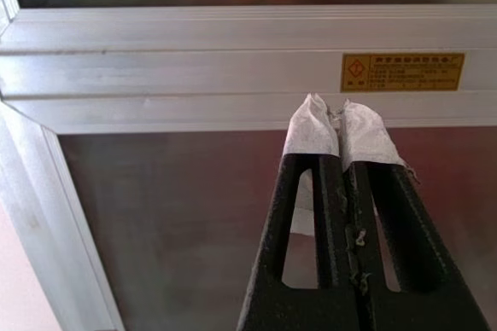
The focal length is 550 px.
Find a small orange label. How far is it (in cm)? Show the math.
Position in the image: (402, 72)
Opposite edges: (341, 72), (462, 72)
Apparent span = 462 - 341 = 121 px
True span ≈ 8.7 cm
Depth = focal length · true span / apparent span = 550 · 8.7 / 121 = 39.5 cm
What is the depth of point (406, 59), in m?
0.386
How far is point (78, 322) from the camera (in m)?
0.604
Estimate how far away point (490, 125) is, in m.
0.428
